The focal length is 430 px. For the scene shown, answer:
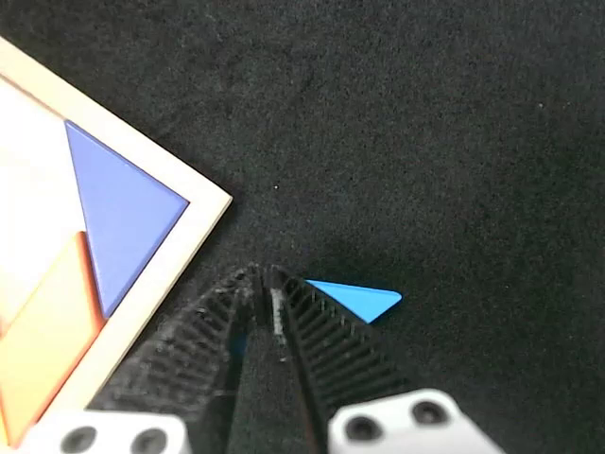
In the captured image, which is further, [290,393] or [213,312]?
[290,393]

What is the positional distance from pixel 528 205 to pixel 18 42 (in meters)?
0.191

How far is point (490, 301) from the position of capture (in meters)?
0.161

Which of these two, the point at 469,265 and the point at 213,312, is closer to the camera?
the point at 213,312

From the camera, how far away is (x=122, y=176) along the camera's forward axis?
14.8 centimetres

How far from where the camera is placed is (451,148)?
0.520 ft

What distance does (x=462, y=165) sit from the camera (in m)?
0.159

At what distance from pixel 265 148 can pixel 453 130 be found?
69mm

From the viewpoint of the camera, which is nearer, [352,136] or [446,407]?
[446,407]

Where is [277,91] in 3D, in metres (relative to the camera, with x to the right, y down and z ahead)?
(-0.007, -0.046, 0.154)

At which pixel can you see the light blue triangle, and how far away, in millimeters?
[357,301], 149 millimeters

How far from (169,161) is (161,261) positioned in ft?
0.115

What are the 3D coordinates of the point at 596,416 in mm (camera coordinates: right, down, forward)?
(116, 76, 165)

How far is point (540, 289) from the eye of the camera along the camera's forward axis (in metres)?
0.162

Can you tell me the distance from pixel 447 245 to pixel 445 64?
6.6cm

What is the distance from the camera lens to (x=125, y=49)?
15.0 centimetres

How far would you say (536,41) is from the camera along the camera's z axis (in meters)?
0.159

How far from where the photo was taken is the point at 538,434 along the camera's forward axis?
0.164 meters
